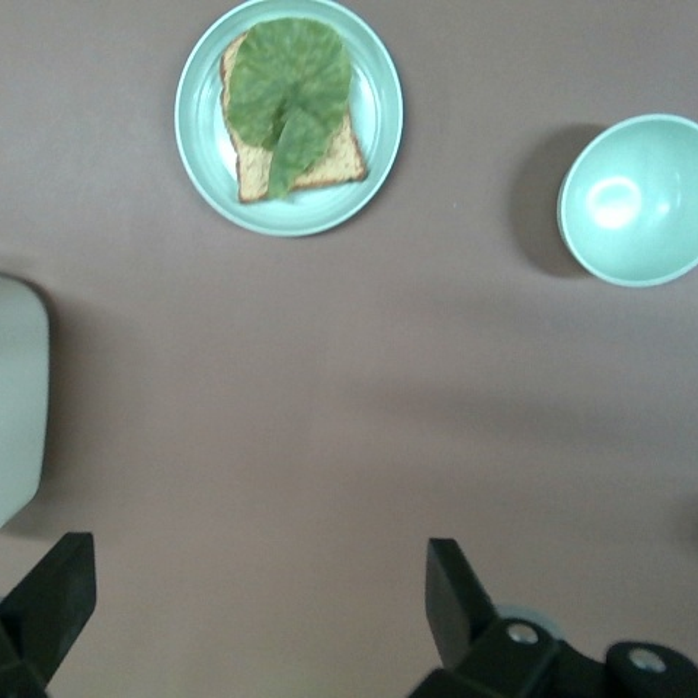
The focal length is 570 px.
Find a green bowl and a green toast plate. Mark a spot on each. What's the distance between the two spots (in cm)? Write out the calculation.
Green bowl: pixel (646, 199), depth ≈ 49.2 cm
Green toast plate: pixel (307, 211), depth ≈ 52.2 cm
Gap across the image ≈ 29.8 cm
Depth gap = 52.2 − 49.2 = 3.0 cm
Straight-line distance = √(gap across the image² + depth gap²) = √(29.8² + 3.0²) = 30.0 cm
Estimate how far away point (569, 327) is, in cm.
53.5
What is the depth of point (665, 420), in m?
0.548
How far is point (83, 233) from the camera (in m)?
0.546
